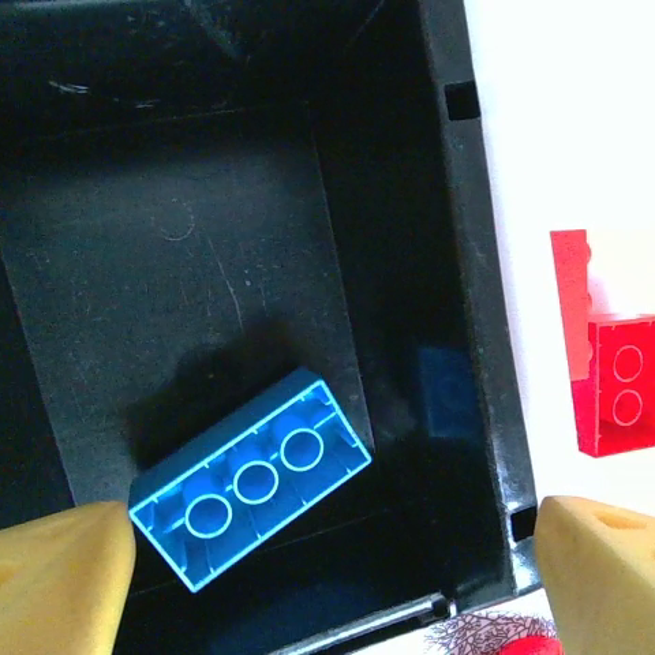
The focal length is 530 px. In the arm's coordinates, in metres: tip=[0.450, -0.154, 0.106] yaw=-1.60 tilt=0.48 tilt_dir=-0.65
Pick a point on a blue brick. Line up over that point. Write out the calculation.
Blue brick: pixel (247, 476)
Spot straight below the gripper: (270, 436)
Offset right in the image ~ -0.007 m
Offset up in the image ~ -0.012 m
Image right, in the arm's axes = (cos(yaw), sin(yaw)) = (cos(-1.60), sin(-1.60)) = (-0.029, -1.000)
Image up, in the arm's axes = (-sin(yaw), cos(yaw)) = (1.000, -0.029)
Move = offset right * image right + offset up * image up = -0.007 * (-0.029, -1.000) + (-0.012) * (1.000, -0.029) = (-0.012, 0.007) m
New position = tip + move = (0.450, -0.154) + (-0.012, 0.007) = (0.438, -0.147) m
Distance to move = sqrt((-0.012)**2 + 0.007**2) = 0.014 m
Lined up before the move (within 0.02 m)? 0.014 < 0.02, so yes
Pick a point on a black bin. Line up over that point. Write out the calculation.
Black bin: pixel (160, 205)
Spot straight below the gripper: (270, 436)
Offset right in the image ~ -0.028 m
Offset up in the image ~ 0.067 m
Image right, in the arm's axes = (cos(yaw), sin(yaw)) = (cos(-1.60), sin(-1.60)) = (-0.029, -1.000)
Image up, in the arm's axes = (-sin(yaw), cos(yaw)) = (1.000, -0.029)
Move = offset right * image right + offset up * image up = -0.028 * (-0.029, -1.000) + 0.067 * (1.000, -0.029) = (0.068, 0.026) m
New position = tip + move = (0.450, -0.154) + (0.068, 0.026) = (0.518, -0.128) m
Distance to move = sqrt(0.068**2 + 0.026**2) = 0.073 m
Lined up before the move (within 0.02 m)? 0.073 >= 0.02, so no
